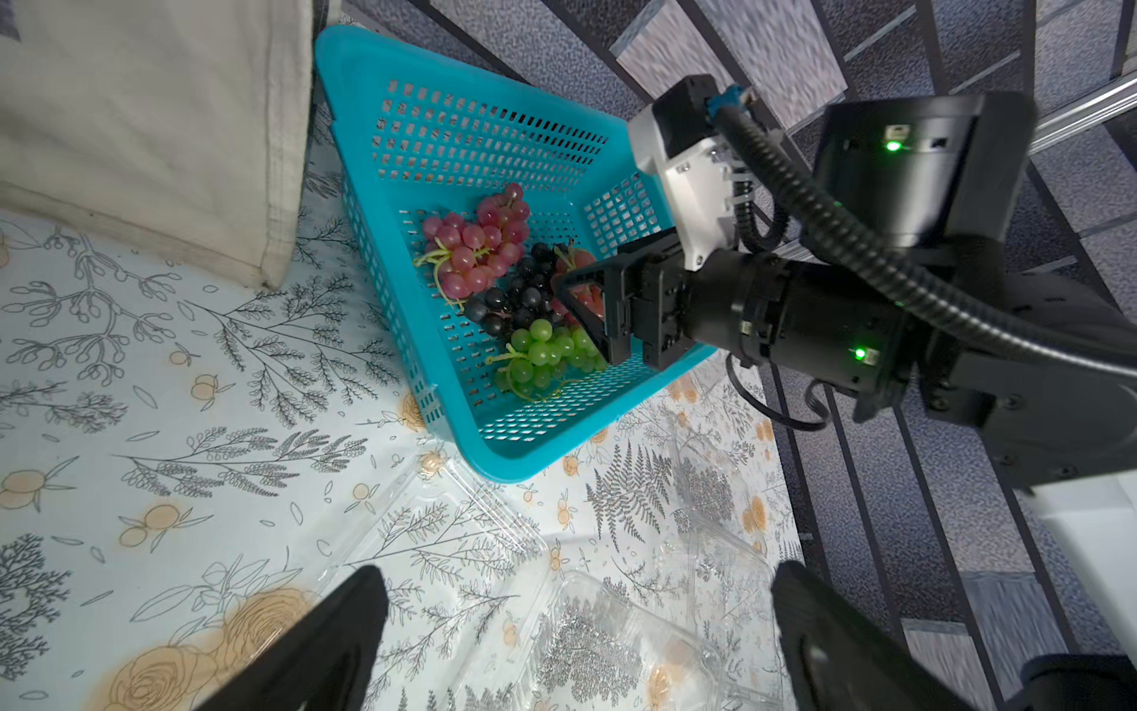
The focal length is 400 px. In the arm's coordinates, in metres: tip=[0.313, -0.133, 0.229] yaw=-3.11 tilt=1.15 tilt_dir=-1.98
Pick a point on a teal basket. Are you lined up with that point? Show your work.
Teal basket: at (440, 129)
Going straight down, the gripper lands at: (324, 585)
Gap right in the picture ≈ -0.017 m (as if seen from straight overhead; perspective puts the point's pixel right of the landing spot)
Gap up in the picture ≈ 0.293 m
Picture right, in the arm's axes = (cos(yaw), sin(yaw)) = (cos(-3.11), sin(-3.11)) = (-1.000, -0.032)
Picture up, in the arm's axes = (-sin(yaw), cos(yaw)) = (0.032, -1.000)
Move = gap right · picture right + gap up · picture up = -0.017 · (-1.000, -0.032) + 0.293 · (0.032, -1.000) = (0.026, -0.292) m
Target = tip + move = (0.313, -0.133) + (0.026, -0.292) = (0.339, -0.425) m
Distance to move = √(0.026² + (-0.292)²) = 0.293 m
Lined up (within 0.02 m)? 0.293 ≥ 0.02, so no
